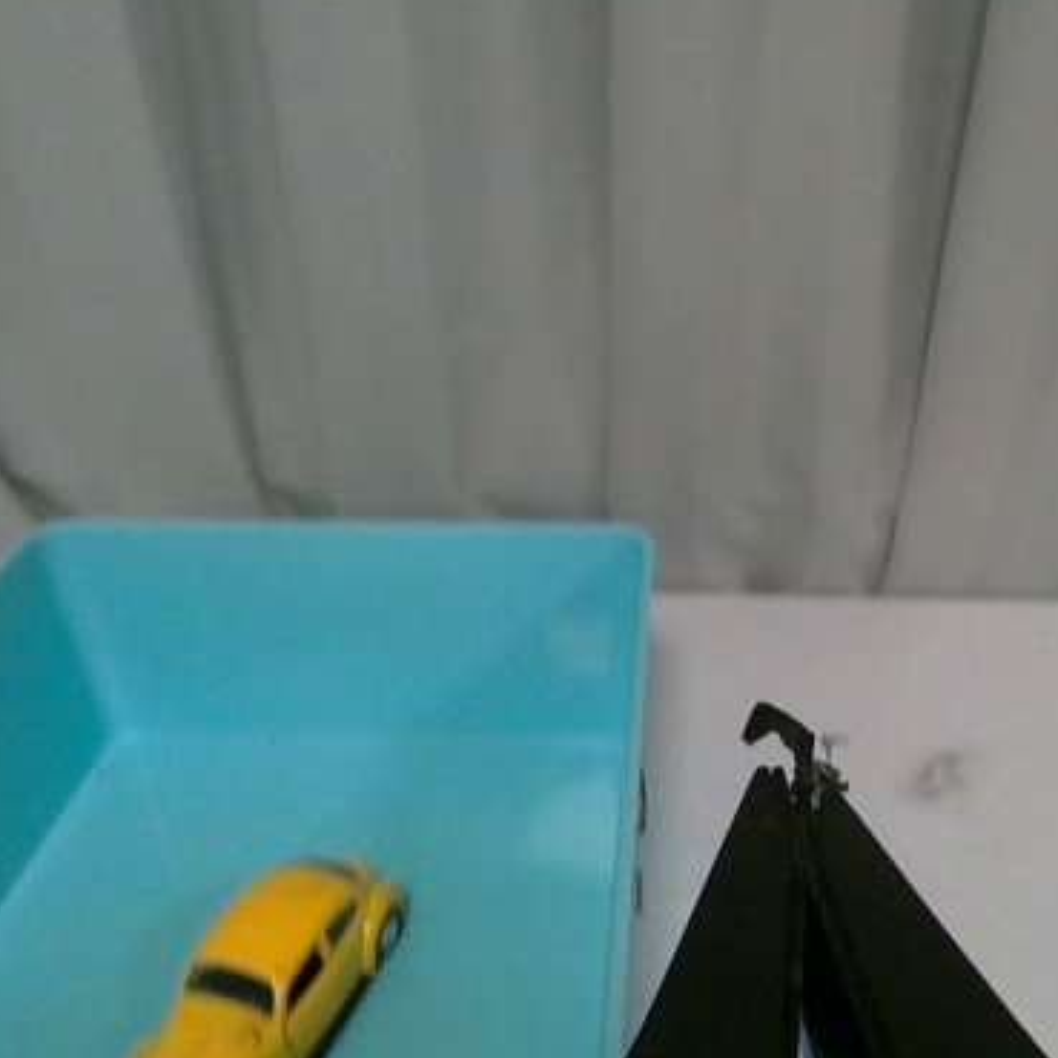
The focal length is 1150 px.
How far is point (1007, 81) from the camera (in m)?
0.408
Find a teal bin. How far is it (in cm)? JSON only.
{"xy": [164, 709], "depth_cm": 48.0}
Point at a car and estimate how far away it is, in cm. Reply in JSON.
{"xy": [273, 982], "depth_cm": 33.1}
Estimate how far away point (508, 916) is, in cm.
40.2
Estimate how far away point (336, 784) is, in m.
0.460
